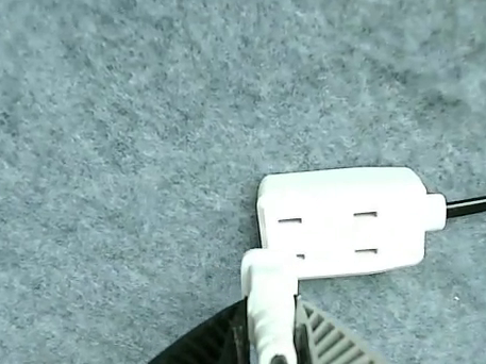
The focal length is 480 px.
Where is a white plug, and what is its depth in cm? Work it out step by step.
Position in the image: (351, 221)
Edge pixels: (259, 228), (446, 214)
Apparent size = sqrt((446 - 259)**2 + (228 - 214)**2) = 188 px
Physical size ~ 5.7 cm
Distance = focal length * physical size / apparent size = 480 * 5.7 / 188 = 14.6 cm
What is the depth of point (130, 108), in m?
0.15
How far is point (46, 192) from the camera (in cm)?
15.9
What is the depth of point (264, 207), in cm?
13.8
